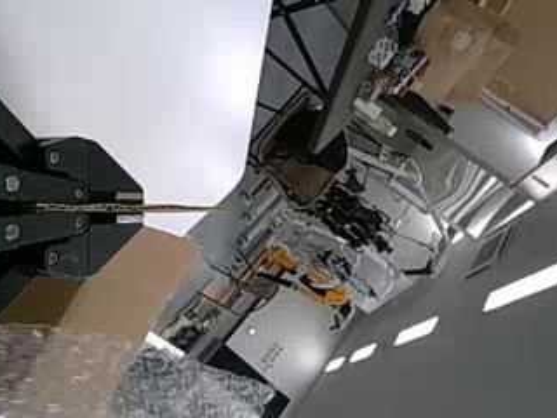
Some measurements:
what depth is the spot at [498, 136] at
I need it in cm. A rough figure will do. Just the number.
418
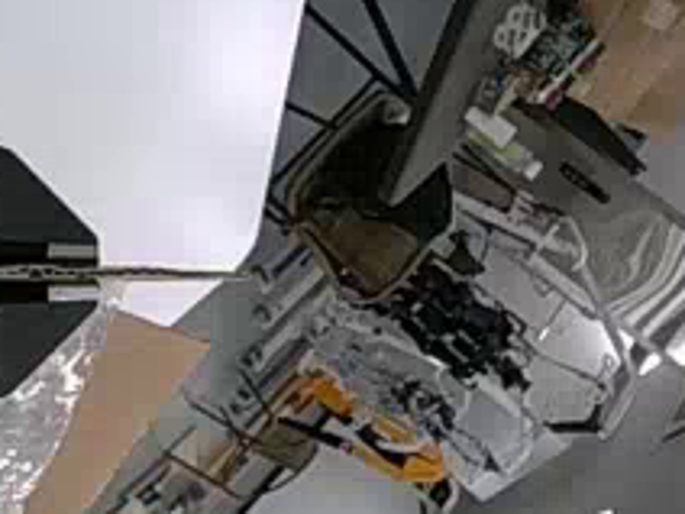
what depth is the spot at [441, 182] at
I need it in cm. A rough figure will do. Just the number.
206
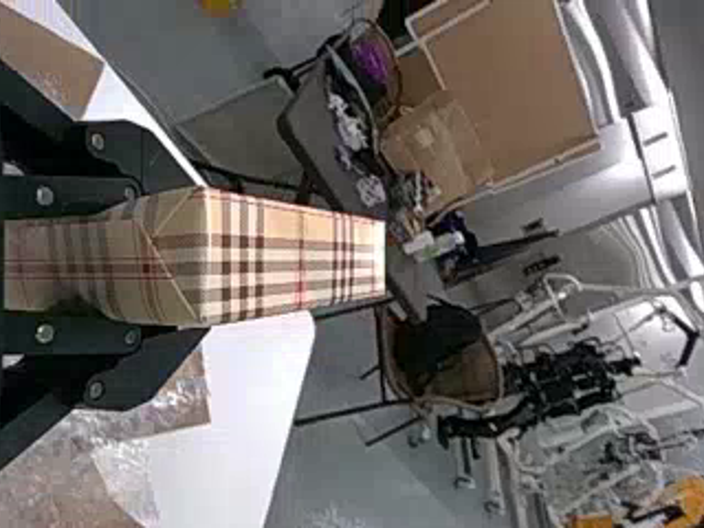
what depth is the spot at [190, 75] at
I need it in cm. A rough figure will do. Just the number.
241
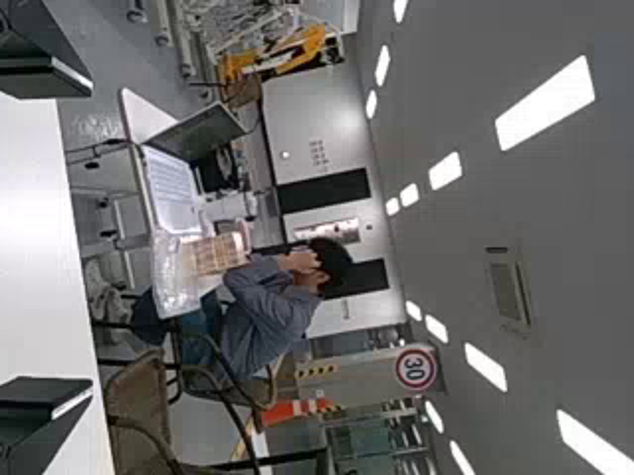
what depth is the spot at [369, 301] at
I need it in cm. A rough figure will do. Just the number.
940
